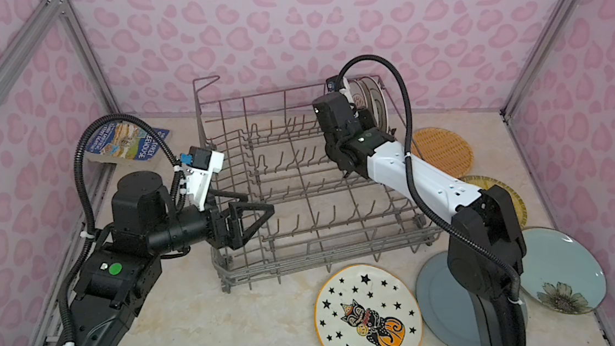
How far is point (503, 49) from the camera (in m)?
1.104
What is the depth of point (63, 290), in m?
0.504
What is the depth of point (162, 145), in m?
0.596
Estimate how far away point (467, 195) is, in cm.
56.6
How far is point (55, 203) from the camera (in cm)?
98.2
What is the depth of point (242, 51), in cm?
110.4
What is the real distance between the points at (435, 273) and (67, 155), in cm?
92.2
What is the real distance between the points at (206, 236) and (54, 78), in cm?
63.9
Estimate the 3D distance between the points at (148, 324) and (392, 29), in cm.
89.7
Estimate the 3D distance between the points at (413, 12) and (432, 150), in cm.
36.9
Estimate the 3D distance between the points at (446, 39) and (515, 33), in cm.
17.8
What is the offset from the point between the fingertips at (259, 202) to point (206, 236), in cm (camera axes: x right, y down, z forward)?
-7.3, 4.2, -6.5
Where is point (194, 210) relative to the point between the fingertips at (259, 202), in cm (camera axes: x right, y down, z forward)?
-9.0, 0.2, -7.0
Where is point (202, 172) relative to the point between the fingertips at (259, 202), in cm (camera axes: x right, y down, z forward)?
-7.9, -5.3, -6.4
